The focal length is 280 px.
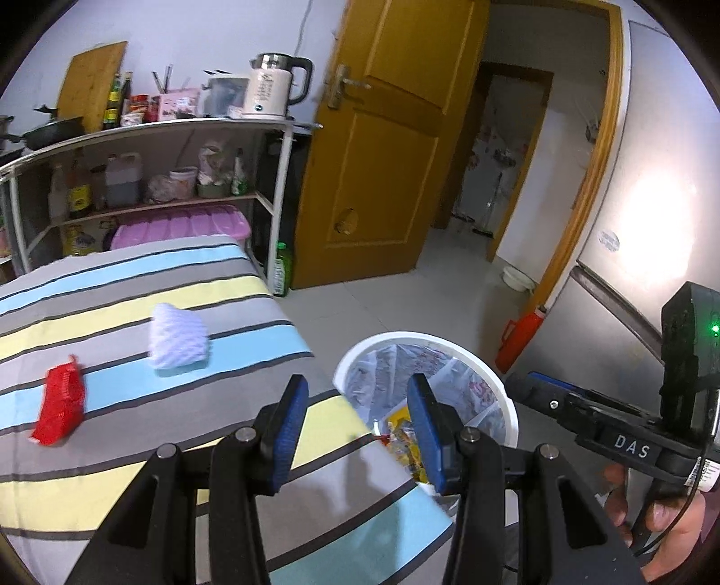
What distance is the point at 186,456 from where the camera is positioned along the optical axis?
2.60 inches

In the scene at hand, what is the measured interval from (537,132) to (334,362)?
2.36 meters

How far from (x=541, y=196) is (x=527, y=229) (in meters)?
0.32

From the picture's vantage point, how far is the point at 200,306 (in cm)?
27.9

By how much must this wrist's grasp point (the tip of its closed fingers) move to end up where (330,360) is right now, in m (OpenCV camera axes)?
(-0.088, 0.146, 0.831)

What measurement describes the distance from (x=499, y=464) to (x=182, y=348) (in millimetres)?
222

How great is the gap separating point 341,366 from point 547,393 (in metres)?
0.23

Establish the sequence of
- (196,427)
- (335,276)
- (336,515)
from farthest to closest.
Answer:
(335,276), (196,427), (336,515)

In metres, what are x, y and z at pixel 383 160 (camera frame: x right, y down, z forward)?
(0.120, -0.645, 1.078)

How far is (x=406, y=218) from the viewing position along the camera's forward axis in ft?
4.52

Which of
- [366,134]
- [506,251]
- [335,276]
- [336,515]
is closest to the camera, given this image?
[336,515]

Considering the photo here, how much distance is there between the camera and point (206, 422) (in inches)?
6.99

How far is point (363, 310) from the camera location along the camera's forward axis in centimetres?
124.7

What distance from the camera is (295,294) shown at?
121.8cm

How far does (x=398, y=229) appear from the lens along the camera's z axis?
1.40m

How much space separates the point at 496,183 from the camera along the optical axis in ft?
9.79

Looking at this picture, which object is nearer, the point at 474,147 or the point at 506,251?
the point at 506,251

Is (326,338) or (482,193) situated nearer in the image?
(326,338)

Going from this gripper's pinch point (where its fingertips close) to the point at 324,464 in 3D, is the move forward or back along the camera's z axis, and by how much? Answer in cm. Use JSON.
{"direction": "forward", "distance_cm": 4.7}

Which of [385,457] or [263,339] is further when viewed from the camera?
[263,339]

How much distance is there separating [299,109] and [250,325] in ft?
4.11

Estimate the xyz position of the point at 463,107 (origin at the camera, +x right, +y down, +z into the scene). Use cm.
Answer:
(56.7, -106.1, 109.1)

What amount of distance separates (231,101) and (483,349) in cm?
151.5

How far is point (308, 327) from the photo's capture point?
42.39 inches

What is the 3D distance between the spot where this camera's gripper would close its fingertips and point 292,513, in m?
0.11

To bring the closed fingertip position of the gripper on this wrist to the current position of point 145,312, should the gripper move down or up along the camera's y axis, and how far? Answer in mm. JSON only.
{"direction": "up", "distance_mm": 31}

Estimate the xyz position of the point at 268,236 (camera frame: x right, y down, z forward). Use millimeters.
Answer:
(-380, -314, 1134)
